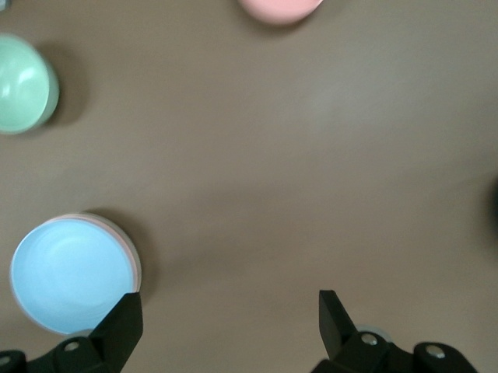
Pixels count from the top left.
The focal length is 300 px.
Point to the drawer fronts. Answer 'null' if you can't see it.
null
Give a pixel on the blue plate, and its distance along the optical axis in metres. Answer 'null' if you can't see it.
column 74, row 274, 0.496 m
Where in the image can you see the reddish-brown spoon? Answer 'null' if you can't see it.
null
